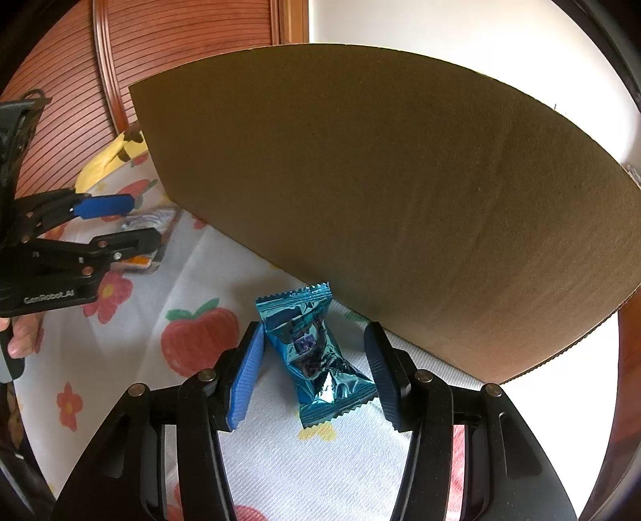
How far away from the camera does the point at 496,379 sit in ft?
0.30

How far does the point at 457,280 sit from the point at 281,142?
0.249 feet

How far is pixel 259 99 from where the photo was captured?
68 mm

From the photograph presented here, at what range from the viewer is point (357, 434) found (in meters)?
0.09

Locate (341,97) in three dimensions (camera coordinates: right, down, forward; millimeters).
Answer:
(7, -44, 53)

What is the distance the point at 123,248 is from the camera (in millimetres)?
123

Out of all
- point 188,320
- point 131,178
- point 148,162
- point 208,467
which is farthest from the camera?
point 148,162

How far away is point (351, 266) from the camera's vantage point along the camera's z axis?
10.4 cm

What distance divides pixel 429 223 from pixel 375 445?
9.7 centimetres

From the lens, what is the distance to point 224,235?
0.17 metres

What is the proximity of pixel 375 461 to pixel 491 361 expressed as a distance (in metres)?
0.07

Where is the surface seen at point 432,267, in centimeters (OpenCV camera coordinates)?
(4.0, 0.1, 7.7)

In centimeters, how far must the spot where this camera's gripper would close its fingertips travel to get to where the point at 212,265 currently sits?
8.1

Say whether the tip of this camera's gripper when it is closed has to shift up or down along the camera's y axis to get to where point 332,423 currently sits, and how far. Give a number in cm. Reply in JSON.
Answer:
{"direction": "down", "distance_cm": 3.5}

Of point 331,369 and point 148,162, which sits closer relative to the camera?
point 331,369

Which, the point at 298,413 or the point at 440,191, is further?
the point at 298,413

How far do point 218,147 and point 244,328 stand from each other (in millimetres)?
93

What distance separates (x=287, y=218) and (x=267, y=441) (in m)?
0.10

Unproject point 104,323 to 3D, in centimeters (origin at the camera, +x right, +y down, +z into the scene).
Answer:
(-14.4, 4.0, 12.1)

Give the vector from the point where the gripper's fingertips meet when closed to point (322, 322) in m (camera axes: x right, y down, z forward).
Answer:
(0.003, -0.010, -0.017)

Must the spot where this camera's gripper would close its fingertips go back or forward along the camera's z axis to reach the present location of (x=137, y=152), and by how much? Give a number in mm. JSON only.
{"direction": "forward", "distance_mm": 302}

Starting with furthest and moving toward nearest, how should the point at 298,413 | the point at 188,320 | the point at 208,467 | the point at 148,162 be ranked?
the point at 148,162
the point at 188,320
the point at 298,413
the point at 208,467

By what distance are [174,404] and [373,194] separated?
94 millimetres

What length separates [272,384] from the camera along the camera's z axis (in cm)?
10.8

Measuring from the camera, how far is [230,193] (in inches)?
4.82

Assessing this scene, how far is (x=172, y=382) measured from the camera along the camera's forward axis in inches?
4.10

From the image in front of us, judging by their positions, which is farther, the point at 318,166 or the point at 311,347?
the point at 311,347
